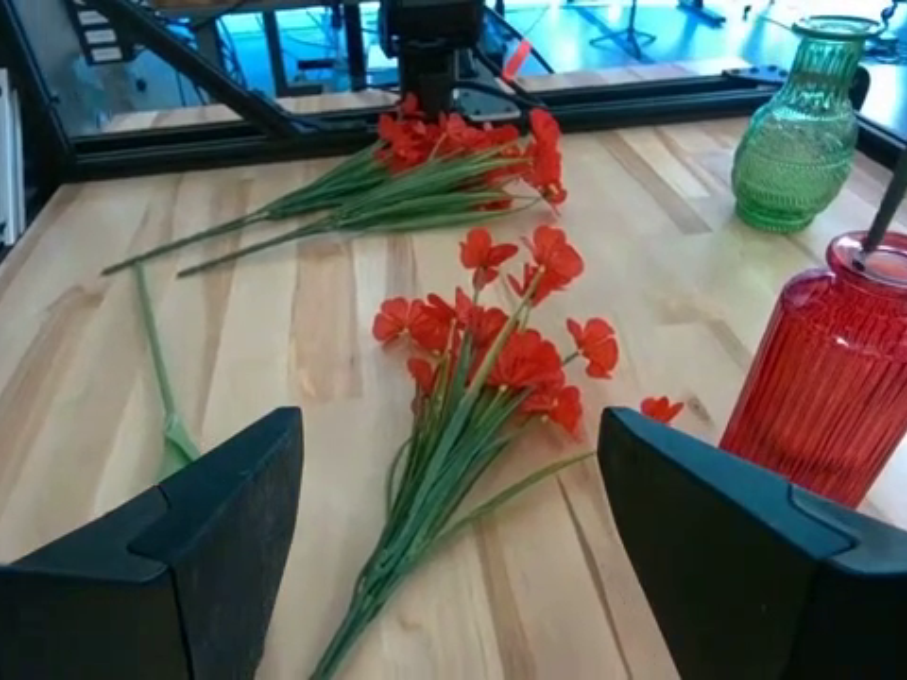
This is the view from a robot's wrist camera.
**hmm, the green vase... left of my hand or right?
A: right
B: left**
A: right

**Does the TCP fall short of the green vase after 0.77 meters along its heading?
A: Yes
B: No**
B: No

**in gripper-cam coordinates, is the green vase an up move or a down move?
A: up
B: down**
A: up

